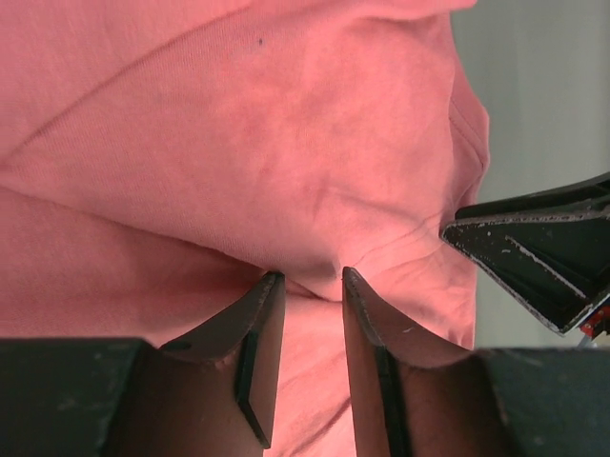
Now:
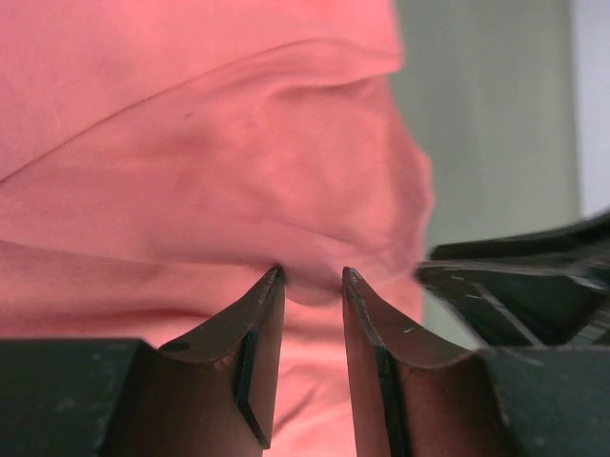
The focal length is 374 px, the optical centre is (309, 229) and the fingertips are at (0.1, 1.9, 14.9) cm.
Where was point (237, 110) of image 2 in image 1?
[312, 42]
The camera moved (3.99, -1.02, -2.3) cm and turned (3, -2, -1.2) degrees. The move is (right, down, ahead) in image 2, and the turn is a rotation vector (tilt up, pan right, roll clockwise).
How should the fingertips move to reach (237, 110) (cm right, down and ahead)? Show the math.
In image 1: (312, 42)
Lens distortion: small
Without the rotation = (312, 42) rotated by (-3, 2, 1.2) degrees = (328, 66)
Shift in x = 328 - 237 = 91 px
Pixels from centre = 328 - 309 = 19 px
Depth = (focal length * move right - pixels from centre * move ahead) / shift = (374 * 3.99 - 19 * (-2.3)) / 91 = (1492.26 - (-43.7)) / 91 = 1535.96 / 91 = 16.9 cm
Right of the camera = (x - centre x) * depth / focal length = (237 - 309) * 16.9 / 374 = -3.3 cm
Down from the camera = (y - centre y) * depth / focal length = (110 - 229) * 16.9 / 374 = -5.4 cm
Offset = (right, down, depth) - fingertips = (-3.3, -5.4, 16.9) - (0.1, 1.9, 14.9) = (-3.4, -7.3, 2.0) cm
Between the fingers? no
